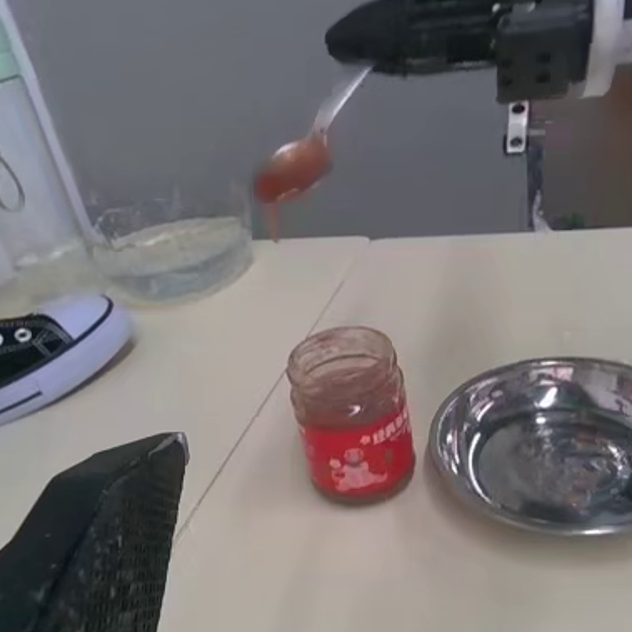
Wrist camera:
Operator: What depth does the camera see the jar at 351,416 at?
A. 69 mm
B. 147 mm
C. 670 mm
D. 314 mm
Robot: D.
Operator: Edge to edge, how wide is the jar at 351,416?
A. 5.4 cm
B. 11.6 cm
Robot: A.
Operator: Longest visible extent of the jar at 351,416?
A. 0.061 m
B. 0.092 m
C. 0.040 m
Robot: B.
